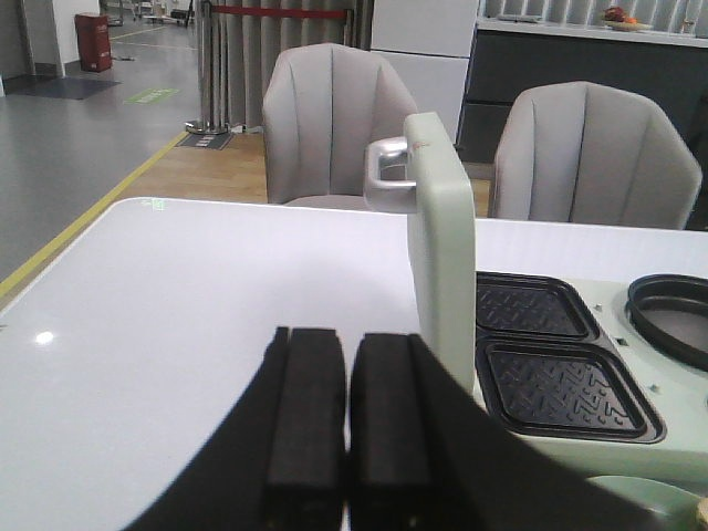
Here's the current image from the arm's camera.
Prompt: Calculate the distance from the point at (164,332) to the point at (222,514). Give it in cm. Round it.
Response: 55 centimeters.

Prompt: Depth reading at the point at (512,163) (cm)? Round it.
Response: 130 centimeters.

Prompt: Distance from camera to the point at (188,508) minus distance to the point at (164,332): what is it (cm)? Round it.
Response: -52 centimeters.

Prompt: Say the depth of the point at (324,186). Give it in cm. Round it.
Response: 179 centimeters.

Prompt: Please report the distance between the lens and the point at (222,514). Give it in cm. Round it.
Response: 6 centimeters.

